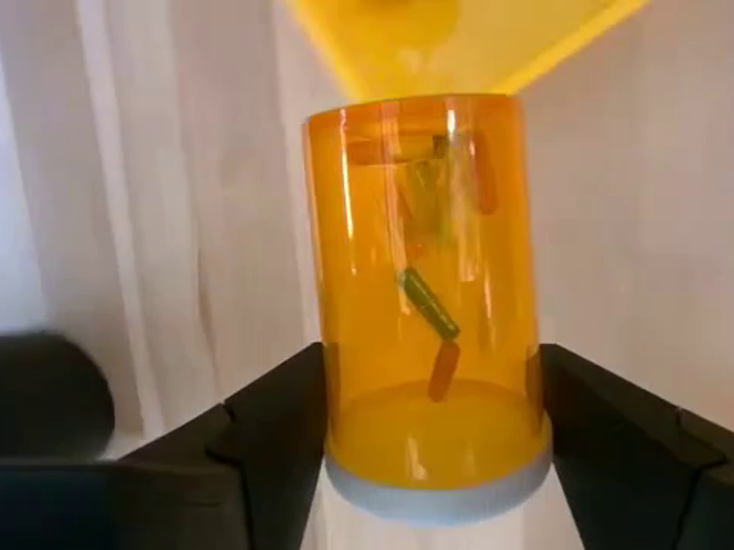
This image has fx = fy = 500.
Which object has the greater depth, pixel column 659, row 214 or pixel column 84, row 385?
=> pixel column 84, row 385
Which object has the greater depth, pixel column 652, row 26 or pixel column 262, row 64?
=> pixel column 262, row 64
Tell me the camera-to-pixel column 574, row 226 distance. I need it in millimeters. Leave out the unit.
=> 185
